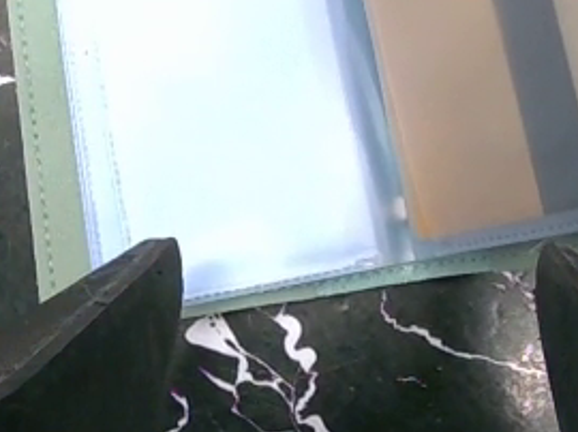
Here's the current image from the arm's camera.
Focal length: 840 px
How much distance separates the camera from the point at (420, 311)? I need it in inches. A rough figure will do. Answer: Around 7 inches.
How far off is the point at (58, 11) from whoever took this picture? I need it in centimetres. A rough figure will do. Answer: That's 20 centimetres.
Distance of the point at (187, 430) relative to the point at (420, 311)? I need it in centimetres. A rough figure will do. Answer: Around 6 centimetres.
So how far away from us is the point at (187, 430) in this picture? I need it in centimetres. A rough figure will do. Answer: Its depth is about 19 centimetres.
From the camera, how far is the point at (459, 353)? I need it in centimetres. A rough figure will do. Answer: Roughly 18 centimetres.
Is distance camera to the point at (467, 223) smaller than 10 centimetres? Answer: no
